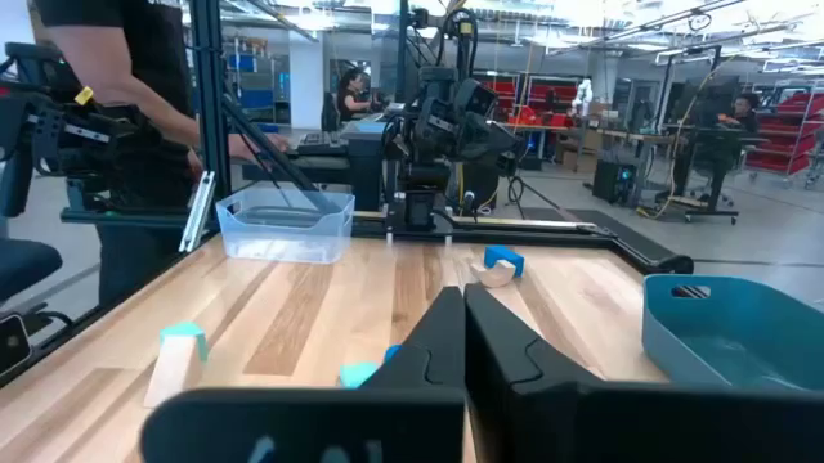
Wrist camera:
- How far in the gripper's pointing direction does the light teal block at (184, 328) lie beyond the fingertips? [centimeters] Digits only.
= 23.6
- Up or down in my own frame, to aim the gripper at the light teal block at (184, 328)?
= down
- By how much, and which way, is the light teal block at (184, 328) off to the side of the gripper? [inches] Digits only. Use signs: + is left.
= 9.1
